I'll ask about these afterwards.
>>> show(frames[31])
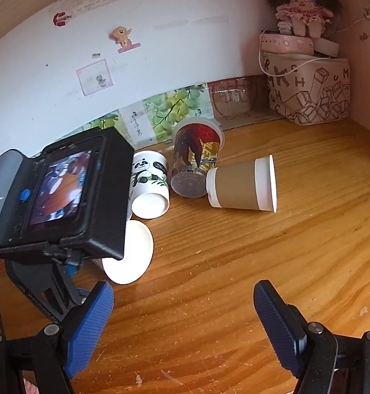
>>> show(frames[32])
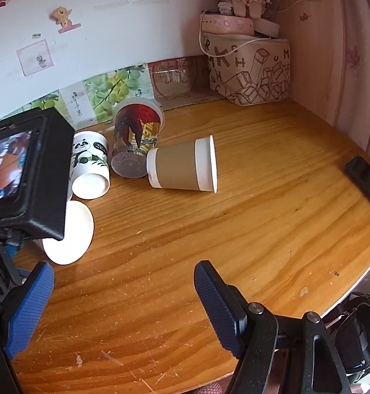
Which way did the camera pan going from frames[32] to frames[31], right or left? Left.
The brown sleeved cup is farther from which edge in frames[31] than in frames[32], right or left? Left.
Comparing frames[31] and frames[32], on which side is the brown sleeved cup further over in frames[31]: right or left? Right.
